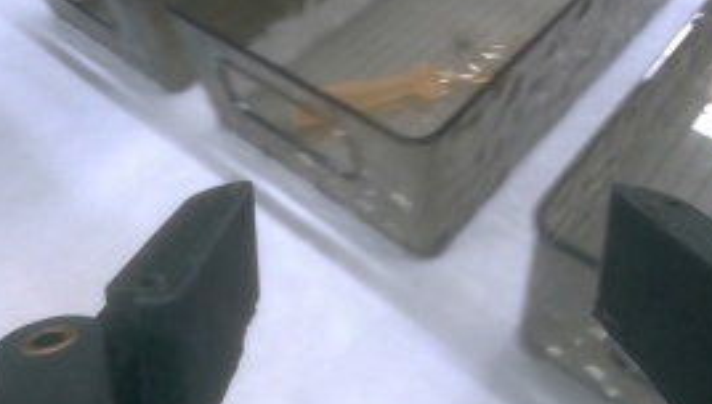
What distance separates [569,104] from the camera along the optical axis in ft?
0.945

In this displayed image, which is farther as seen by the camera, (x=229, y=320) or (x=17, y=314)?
(x=17, y=314)

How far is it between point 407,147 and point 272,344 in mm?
101

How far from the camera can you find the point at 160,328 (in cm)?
6.6

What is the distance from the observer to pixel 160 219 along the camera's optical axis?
0.929 feet

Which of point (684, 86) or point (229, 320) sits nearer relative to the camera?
point (229, 320)

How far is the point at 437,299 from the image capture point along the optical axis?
239 mm

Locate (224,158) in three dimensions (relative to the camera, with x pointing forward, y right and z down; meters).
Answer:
(0.303, -0.068, -0.023)

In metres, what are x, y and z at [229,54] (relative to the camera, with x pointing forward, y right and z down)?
(0.240, -0.052, -0.061)

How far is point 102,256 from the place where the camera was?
27.3 cm

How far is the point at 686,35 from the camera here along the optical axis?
0.212 meters

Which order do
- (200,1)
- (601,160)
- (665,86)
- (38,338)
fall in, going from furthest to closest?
(200,1)
(665,86)
(601,160)
(38,338)

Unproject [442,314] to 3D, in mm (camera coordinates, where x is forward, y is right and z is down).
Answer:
(235, 35, 46)

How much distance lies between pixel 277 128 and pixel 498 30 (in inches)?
6.16

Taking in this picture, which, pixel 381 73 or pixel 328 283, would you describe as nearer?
pixel 328 283

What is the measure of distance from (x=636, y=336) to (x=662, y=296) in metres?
0.010

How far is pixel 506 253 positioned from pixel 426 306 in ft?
0.140

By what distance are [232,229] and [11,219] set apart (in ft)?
0.848

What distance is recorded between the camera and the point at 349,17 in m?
0.359

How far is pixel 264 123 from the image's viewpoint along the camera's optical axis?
26.9cm

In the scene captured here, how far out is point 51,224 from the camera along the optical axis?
28.9 centimetres

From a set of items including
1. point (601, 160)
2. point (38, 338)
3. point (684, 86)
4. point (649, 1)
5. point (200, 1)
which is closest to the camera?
point (38, 338)

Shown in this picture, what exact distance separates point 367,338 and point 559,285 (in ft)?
0.282
